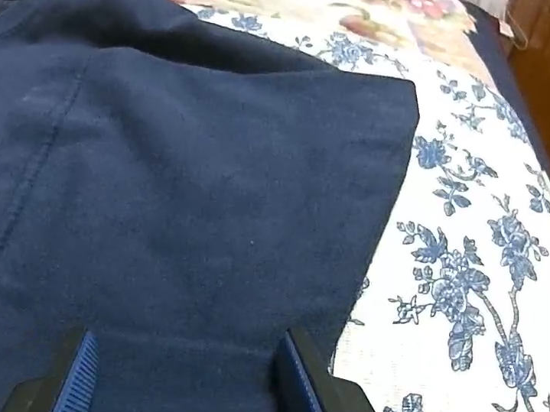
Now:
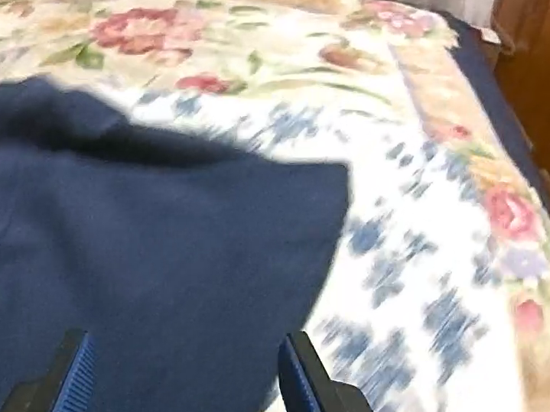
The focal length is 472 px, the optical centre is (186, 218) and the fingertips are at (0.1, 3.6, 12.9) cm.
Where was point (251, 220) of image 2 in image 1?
[321, 124]
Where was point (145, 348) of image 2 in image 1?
[217, 241]
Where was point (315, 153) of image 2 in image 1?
[380, 73]
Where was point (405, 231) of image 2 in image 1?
[466, 154]
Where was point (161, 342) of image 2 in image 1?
[234, 236]
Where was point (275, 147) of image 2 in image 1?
[339, 64]
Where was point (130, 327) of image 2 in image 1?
[201, 218]
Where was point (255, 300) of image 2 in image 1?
[334, 196]
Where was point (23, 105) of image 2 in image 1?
[82, 1]
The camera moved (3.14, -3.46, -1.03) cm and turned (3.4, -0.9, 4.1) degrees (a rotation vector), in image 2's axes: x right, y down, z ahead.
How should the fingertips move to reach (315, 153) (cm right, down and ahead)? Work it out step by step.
In image 1: (380, 73)
Lens distortion: too large to triangulate
Estimated depth ≈ 24.6 cm
Right of the camera ≈ 7.0 cm
Down from the camera ≈ -3.5 cm
Offset = (right, down, depth) − fingertips = (7.0, -3.5, 24.6) − (0.1, 3.6, 12.9) = (6.9, -7.1, 11.7) cm
Between the fingers? no
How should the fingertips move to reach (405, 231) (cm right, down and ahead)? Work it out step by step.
In image 1: (466, 154)
Lens distortion: too large to triangulate
Estimated depth ≈ 20.6 cm
Right of the camera ≈ 10.4 cm
Down from the camera ≈ 0.6 cm
Offset = (right, down, depth) − fingertips = (10.4, 0.6, 20.6) − (0.1, 3.6, 12.9) = (10.3, -3.0, 7.7) cm
Between the fingers? no
